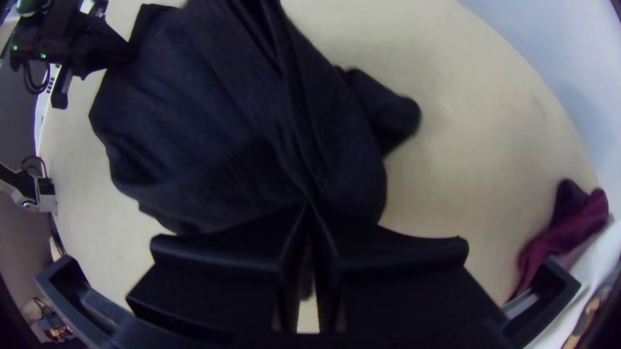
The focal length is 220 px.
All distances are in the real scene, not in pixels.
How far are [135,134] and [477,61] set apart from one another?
33.2 cm

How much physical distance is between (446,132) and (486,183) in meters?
0.058

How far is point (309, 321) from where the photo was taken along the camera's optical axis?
0.482 ft

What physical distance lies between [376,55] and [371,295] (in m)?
0.169

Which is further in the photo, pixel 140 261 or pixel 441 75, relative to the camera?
pixel 140 261

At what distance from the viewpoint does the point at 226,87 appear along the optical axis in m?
0.160

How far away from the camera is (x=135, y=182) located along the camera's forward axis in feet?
0.514

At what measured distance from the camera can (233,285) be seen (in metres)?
0.034

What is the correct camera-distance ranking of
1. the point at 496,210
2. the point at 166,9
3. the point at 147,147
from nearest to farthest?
the point at 496,210
the point at 147,147
the point at 166,9

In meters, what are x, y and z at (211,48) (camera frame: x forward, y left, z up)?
(0.167, 0.087, 0.087)

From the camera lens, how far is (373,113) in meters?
0.134

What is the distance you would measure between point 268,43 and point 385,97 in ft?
0.318

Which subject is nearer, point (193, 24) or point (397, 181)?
point (397, 181)

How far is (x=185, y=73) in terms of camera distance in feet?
0.553

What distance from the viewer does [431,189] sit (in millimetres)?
146

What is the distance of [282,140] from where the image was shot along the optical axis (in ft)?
0.459

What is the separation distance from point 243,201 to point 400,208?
0.112 metres

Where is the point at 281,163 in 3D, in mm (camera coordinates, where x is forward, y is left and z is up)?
(141, 19, -10)

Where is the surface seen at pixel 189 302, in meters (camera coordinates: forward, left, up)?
(0.028, 0.021, -0.027)

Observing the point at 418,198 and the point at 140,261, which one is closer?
the point at 418,198

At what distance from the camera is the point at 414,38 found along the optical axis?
15.8 centimetres

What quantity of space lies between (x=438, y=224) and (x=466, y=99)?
0.338ft

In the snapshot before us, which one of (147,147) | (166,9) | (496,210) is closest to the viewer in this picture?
(496,210)
